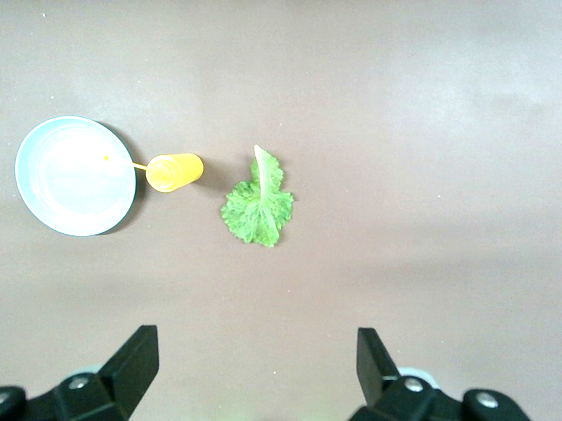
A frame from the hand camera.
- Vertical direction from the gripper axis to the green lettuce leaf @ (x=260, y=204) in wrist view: up
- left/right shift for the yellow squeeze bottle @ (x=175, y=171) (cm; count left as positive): +12.7
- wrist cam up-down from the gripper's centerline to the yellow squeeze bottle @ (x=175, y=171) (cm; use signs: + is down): -8.0
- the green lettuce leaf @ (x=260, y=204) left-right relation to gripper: left
